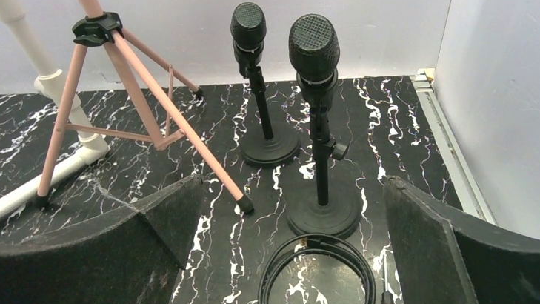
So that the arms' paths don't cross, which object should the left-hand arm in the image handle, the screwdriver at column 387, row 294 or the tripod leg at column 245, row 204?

The tripod leg

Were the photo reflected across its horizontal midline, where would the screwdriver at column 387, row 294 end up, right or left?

Right

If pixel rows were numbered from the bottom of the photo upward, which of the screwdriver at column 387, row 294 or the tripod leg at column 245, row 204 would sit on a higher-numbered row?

The tripod leg

